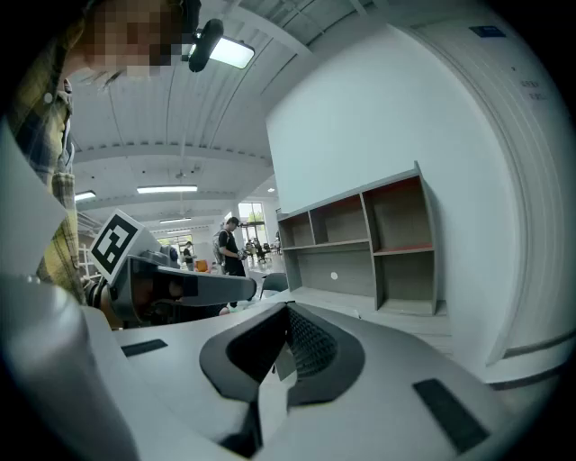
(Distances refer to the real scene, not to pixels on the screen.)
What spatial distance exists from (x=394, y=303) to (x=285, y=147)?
1316 mm

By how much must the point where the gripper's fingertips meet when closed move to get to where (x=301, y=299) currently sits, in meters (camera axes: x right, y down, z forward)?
(0.085, 0.383, 0.725)

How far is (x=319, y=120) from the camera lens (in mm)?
771

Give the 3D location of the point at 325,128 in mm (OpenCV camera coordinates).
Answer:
(239, -689, 752)

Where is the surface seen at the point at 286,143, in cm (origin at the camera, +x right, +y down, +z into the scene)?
(-2.1, -75.4, 103.1)

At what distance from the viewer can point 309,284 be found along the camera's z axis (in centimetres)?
101.7

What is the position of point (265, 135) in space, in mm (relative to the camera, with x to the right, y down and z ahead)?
(-400, -1680, 2041)

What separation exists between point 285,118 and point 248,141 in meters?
1.445

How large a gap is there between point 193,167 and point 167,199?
140.6 cm

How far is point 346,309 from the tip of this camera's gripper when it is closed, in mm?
679

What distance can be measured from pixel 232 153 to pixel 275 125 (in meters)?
1.585

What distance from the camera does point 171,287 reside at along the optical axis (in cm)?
9.9

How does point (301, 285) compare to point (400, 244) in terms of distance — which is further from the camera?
point (301, 285)

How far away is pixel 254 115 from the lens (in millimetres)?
1561

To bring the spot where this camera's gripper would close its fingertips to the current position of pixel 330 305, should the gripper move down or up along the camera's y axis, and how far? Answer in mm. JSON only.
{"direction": "down", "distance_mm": 352}

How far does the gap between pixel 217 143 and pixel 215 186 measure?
1652 millimetres

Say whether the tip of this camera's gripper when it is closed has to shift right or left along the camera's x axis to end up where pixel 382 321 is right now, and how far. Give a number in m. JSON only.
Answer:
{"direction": "right", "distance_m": 0.393}

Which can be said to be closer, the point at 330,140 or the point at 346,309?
the point at 346,309

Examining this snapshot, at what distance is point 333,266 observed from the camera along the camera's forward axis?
33.13 inches

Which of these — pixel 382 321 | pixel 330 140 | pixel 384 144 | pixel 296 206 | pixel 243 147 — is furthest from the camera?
pixel 243 147

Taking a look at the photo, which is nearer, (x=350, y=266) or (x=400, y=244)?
(x=400, y=244)

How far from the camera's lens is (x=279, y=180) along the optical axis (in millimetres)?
1150

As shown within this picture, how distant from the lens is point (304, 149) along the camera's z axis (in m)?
0.905

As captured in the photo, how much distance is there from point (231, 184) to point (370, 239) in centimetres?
374.6

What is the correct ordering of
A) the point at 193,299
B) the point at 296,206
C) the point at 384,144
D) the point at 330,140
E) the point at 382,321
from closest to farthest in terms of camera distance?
the point at 193,299 → the point at 382,321 → the point at 384,144 → the point at 330,140 → the point at 296,206

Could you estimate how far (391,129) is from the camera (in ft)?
1.572

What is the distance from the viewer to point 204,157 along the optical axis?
1.943 m
